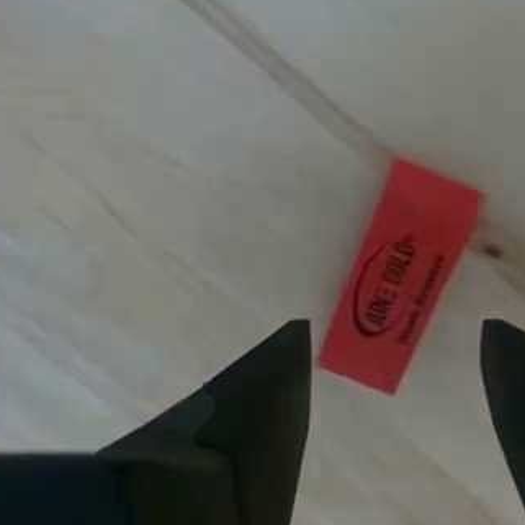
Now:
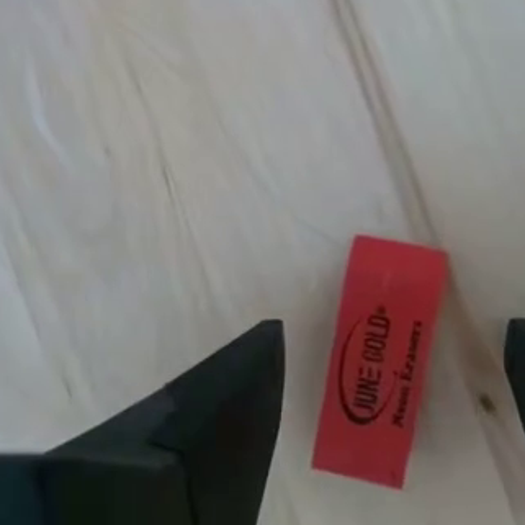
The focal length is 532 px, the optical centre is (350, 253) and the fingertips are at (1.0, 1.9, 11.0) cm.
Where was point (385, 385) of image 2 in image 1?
[398, 306]
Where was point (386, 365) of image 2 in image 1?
[403, 289]
